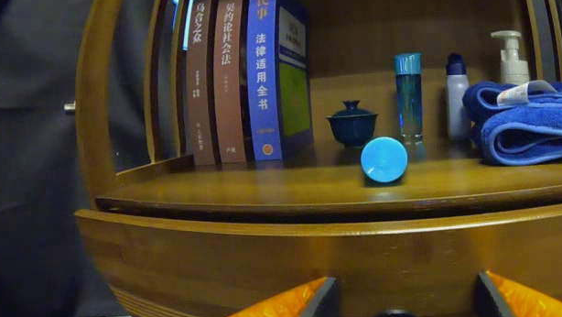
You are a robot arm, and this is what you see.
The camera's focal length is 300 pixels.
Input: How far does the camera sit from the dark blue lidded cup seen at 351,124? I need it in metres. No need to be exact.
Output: Depth: 0.38 metres.
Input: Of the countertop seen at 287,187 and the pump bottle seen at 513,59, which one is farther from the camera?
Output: That's the pump bottle.
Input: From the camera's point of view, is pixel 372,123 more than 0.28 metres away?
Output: yes
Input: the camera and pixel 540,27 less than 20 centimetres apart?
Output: no
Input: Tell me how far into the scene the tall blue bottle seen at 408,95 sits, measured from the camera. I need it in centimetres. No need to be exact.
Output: Its depth is about 37 centimetres.
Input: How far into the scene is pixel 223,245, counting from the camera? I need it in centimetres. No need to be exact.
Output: 15 centimetres, roughly.
